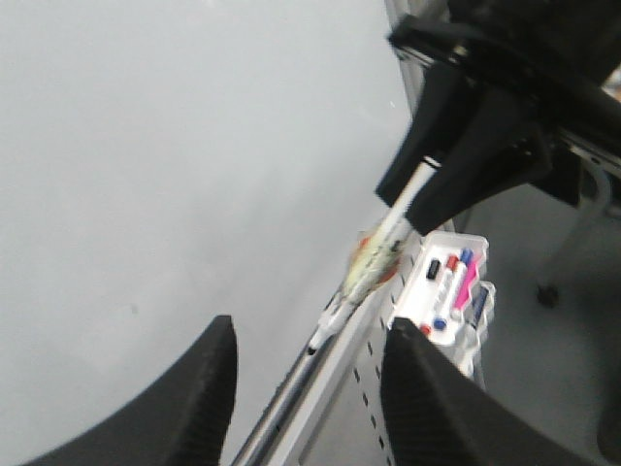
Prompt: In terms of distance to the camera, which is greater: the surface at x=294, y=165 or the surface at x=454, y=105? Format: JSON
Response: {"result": "surface at x=294, y=165"}

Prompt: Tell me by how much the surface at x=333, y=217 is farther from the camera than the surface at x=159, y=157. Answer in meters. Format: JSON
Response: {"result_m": 0.182}

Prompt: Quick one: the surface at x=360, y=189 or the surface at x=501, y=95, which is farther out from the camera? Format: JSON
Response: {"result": "surface at x=360, y=189"}

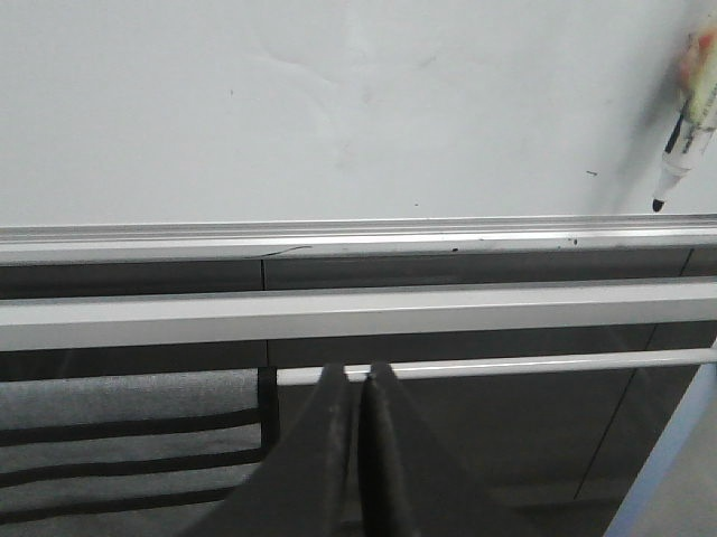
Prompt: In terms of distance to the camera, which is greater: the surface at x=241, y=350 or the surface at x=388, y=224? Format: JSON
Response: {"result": "surface at x=241, y=350"}

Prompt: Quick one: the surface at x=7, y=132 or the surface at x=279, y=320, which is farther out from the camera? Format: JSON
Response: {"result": "surface at x=279, y=320"}

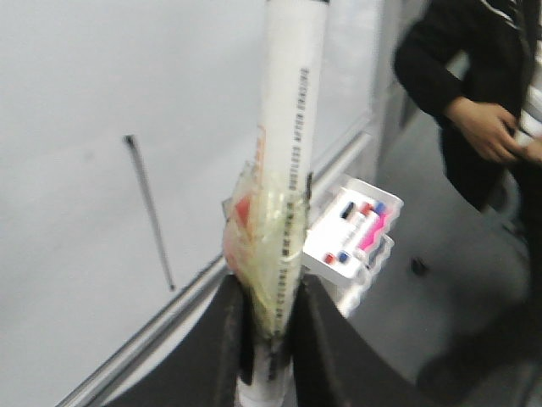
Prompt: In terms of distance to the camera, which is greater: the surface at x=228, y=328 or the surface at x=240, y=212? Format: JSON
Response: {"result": "surface at x=240, y=212"}

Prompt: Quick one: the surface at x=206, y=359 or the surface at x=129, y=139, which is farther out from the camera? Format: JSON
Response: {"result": "surface at x=129, y=139"}

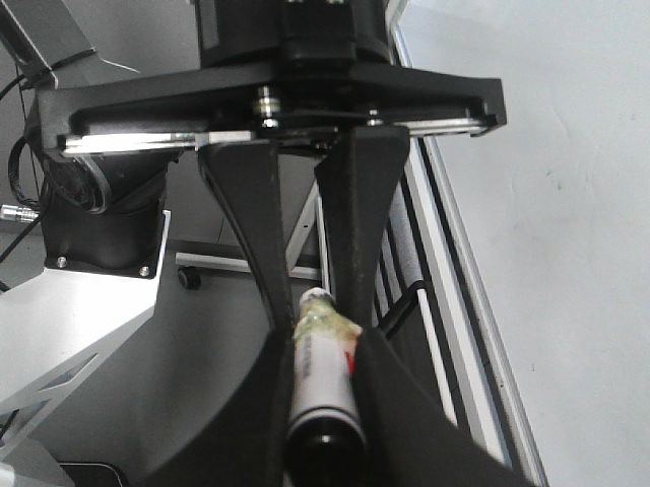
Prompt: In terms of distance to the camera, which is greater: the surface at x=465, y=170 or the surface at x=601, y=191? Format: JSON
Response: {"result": "surface at x=465, y=170"}

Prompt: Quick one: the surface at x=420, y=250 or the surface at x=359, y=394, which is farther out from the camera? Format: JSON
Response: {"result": "surface at x=420, y=250"}

